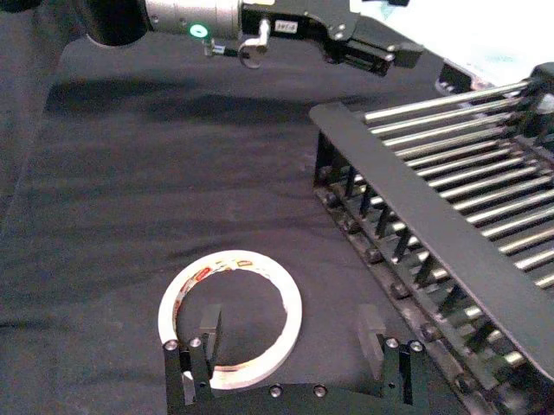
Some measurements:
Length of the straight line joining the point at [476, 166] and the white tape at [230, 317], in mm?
283mm

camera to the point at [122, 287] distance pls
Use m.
0.240m

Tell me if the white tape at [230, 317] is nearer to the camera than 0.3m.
yes

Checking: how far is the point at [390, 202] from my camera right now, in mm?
179mm

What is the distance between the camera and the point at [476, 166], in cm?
34.1cm

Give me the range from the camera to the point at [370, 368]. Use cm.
20.2cm

